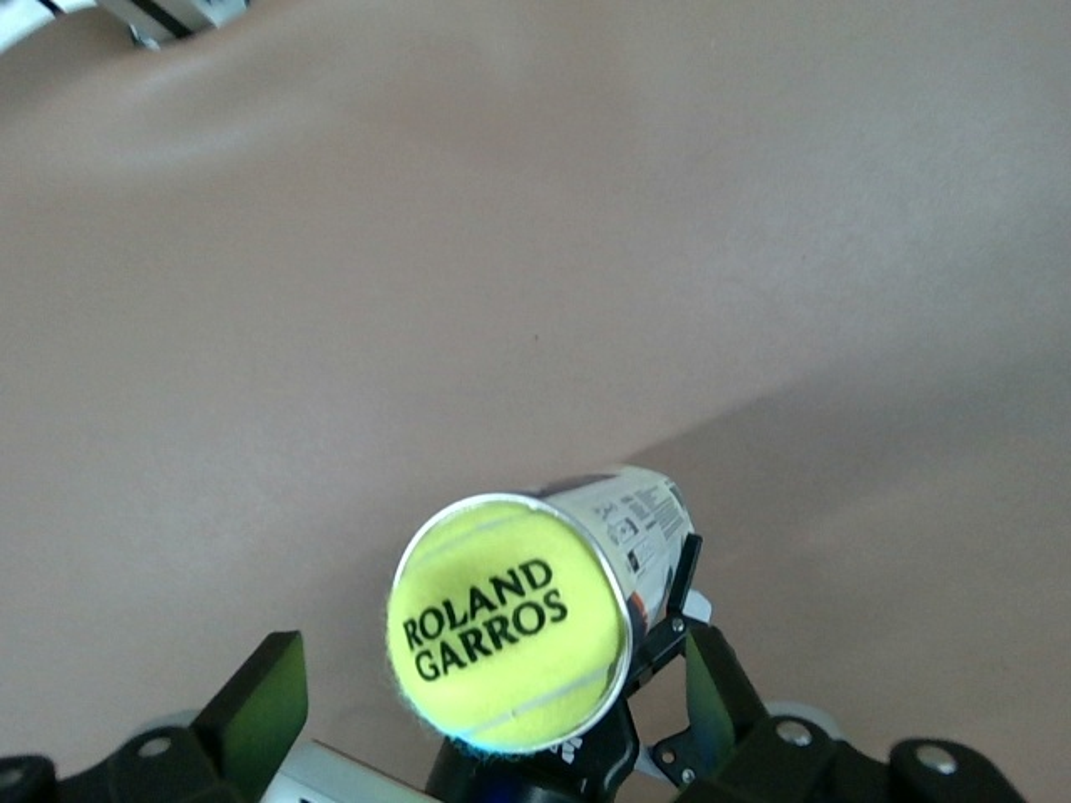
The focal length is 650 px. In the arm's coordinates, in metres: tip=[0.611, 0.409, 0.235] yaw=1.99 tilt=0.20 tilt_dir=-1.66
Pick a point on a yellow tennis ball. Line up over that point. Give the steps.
Yellow tennis ball: at (506, 624)
Going straight down, the gripper lands at: (496, 639)
Gap right in the picture ~ 0.004 m
Gap up in the picture ~ 0.006 m
Picture right, in the arm's axes = (cos(yaw), sin(yaw)) = (cos(1.99), sin(1.99)) = (-0.407, 0.913)
Picture up, in the arm's axes = (-sin(yaw), cos(yaw)) = (-0.913, -0.407)
Move = gap right * picture right + gap up * picture up = 0.004 * (-0.407, 0.913) + 0.006 * (-0.913, -0.407) = (-0.007, 0.001) m
New position = tip + move = (0.611, 0.409) + (-0.007, 0.001) = (0.604, 0.410) m
Distance to move = sqrt((-0.007)**2 + 0.001**2) = 0.007 m
Lined up before the move (within 0.02 m)? 0.007 < 0.02, so yes
